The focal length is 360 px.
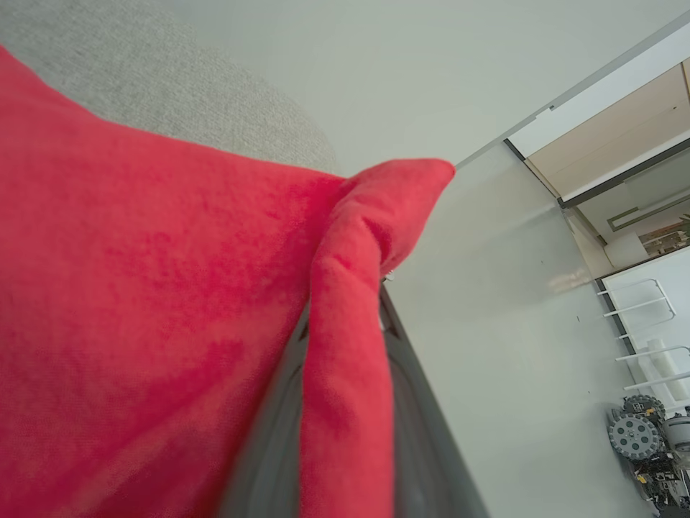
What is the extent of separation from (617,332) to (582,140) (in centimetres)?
158.3

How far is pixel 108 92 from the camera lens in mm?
160

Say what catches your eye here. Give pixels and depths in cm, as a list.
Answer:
- wheeled machine (659, 442): 168.5 cm

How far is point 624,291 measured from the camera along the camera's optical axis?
2.952 metres

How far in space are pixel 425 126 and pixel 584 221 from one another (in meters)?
3.876

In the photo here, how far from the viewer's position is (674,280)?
2710 mm

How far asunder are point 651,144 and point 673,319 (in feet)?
4.910

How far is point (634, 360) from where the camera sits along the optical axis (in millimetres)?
2545

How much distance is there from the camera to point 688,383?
2249 mm

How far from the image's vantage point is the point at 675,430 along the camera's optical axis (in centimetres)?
167.2

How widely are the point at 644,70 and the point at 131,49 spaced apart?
3.364 meters

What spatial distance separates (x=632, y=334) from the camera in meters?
2.745

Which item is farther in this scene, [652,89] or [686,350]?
[652,89]

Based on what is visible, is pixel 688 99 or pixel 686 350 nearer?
pixel 686 350

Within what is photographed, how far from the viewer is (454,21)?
21.27 inches

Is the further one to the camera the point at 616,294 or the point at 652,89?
the point at 616,294

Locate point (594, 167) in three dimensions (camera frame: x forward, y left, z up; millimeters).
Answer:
(3251, -2277, 829)

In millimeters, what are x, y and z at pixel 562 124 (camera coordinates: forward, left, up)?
(2823, -1723, 1069)
